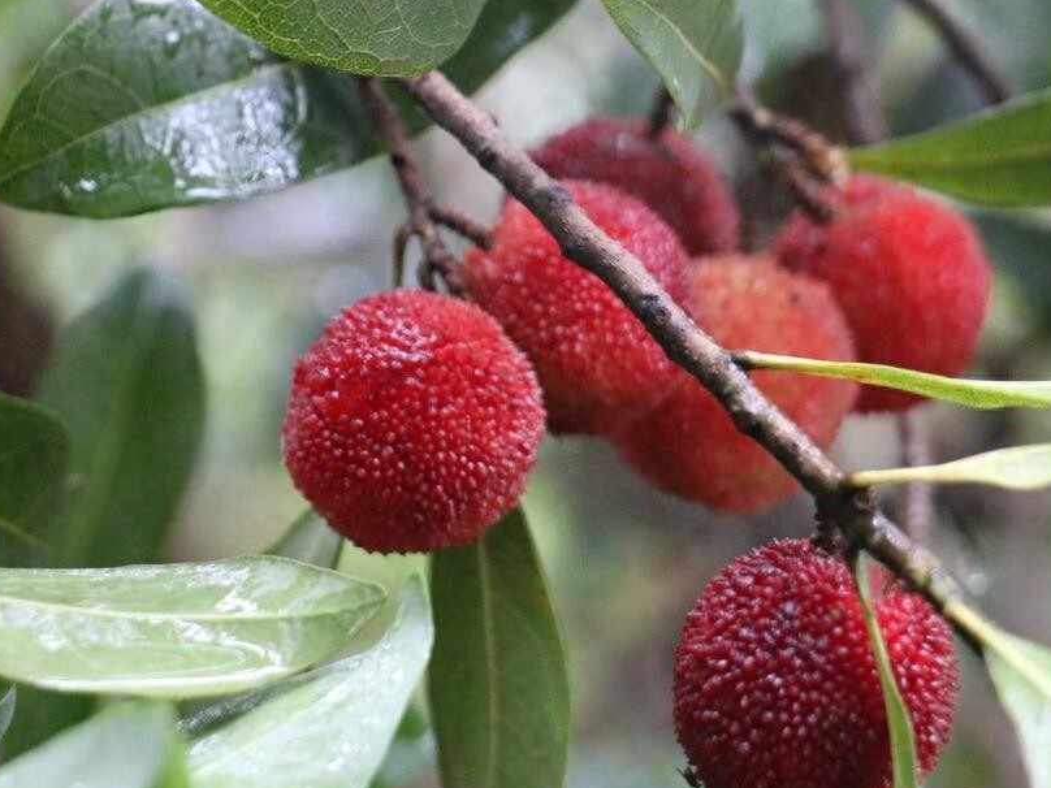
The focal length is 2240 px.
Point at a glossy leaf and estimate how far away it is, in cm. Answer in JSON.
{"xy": [169, 113], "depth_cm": 22.0}
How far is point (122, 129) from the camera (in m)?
0.219
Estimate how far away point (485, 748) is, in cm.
22.6
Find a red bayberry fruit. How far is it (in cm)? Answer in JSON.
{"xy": [804, 692], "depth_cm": 19.4}
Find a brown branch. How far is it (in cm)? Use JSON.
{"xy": [691, 347], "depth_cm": 19.4}
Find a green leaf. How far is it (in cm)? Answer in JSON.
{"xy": [496, 709], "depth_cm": 22.7}
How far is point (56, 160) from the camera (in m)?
0.216
